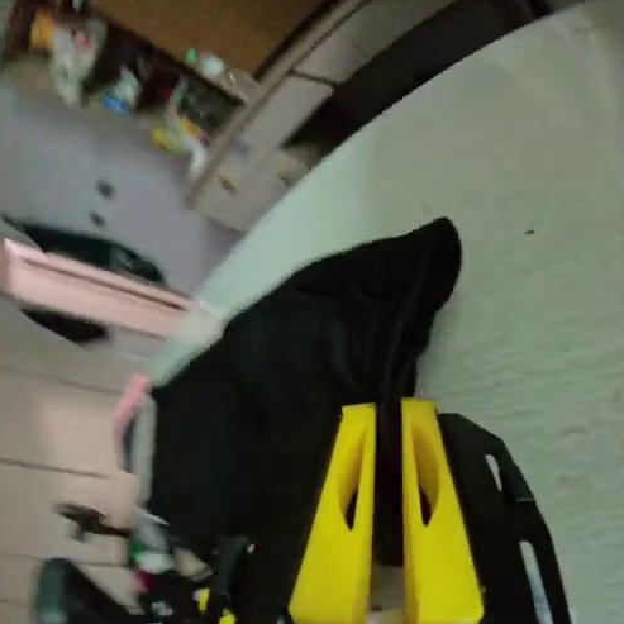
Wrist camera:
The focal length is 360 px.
farther target (the point at (95, 410), the point at (485, 233)): the point at (95, 410)
distance from camera to the point at (608, 582): 0.08 m
measured depth of the point at (143, 257): 2.45 m
the point at (89, 446) depth: 3.06 m
depth of the point at (256, 290): 0.46 m
depth of the point at (557, 396): 0.13 m
distance the point at (143, 257) to the point at (557, 396): 2.70 m
